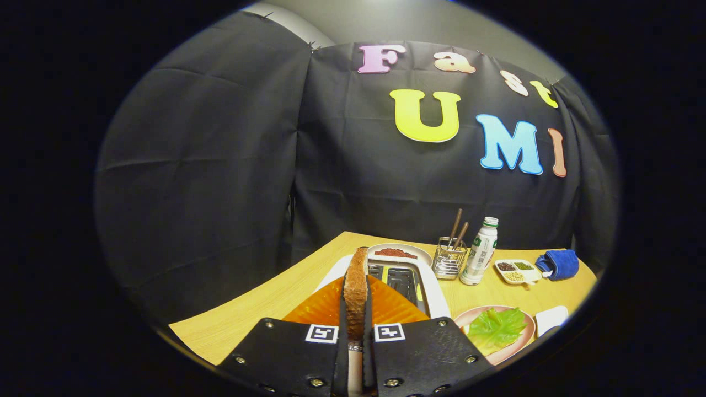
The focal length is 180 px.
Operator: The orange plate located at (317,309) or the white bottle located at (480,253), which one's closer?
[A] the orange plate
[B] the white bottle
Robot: A
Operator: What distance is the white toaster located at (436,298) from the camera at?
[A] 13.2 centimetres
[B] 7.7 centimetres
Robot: A
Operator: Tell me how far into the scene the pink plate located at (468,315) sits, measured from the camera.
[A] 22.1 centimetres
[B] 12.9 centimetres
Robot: A
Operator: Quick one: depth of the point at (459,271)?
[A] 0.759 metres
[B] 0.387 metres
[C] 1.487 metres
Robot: B
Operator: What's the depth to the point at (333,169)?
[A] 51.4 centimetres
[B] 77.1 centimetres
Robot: B
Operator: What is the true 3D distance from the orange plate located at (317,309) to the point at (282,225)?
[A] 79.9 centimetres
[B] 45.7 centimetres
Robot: A
